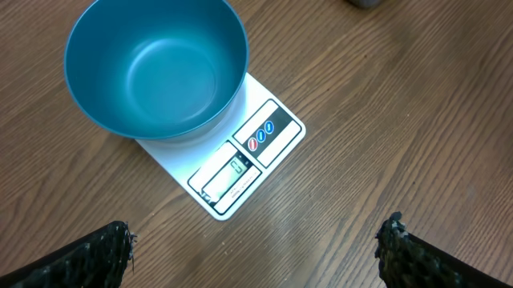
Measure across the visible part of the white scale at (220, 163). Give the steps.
True span ≈ 15.2 cm
Edge pixels: (178, 183), (270, 92)
Span in the image = sqrt((270 - 178)^2 + (183 - 92)^2) = 129 px
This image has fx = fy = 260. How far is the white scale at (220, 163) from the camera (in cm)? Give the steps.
Distance from the camera = focal length * true span / span in the image = 260 * 15.2 / 129 = 30.6 cm
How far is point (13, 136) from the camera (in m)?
0.318
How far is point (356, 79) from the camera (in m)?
0.353
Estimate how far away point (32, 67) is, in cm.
34.1
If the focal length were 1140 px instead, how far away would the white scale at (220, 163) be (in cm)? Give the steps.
Distance from the camera = focal length * true span / span in the image = 1140 * 15.2 / 129 = 134.3 cm
